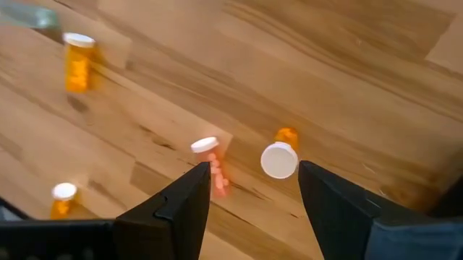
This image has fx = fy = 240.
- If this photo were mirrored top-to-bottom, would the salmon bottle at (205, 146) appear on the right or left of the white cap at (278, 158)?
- Left
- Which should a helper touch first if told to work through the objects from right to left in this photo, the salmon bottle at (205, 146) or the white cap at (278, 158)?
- The white cap
